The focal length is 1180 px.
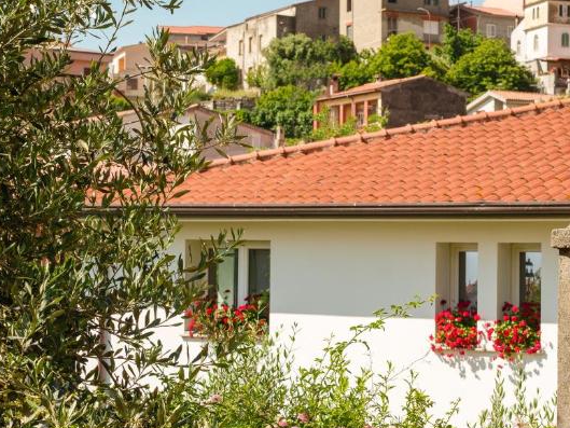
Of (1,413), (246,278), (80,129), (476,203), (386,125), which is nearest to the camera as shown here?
(1,413)

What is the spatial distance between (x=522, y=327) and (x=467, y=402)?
118cm

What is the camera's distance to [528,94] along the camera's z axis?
70.6 metres

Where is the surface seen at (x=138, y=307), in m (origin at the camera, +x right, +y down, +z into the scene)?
(-0.59, 0.38, 4.81)

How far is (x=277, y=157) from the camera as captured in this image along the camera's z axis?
17.8 metres

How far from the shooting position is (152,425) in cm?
459

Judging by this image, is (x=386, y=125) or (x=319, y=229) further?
(x=386, y=125)

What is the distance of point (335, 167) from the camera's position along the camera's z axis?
1655 cm

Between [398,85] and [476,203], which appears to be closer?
[476,203]

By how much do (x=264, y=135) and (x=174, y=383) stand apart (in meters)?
54.1

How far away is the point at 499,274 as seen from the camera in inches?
564

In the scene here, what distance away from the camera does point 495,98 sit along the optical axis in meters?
67.4

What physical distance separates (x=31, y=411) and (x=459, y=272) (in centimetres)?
1125

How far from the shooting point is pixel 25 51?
504cm

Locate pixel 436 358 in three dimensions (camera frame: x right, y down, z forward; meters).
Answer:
(1.89, 1.80, 14.58)

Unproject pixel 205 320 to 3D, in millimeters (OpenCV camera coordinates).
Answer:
(-389, 522, 5786)

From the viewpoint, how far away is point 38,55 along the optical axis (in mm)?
5380

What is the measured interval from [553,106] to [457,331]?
5.82 meters

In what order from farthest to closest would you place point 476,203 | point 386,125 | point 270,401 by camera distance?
point 386,125 → point 476,203 → point 270,401

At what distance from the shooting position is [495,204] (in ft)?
45.2

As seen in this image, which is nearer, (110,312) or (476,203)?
(110,312)

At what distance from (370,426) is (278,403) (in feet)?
1.79

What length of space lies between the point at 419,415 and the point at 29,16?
9.54 ft
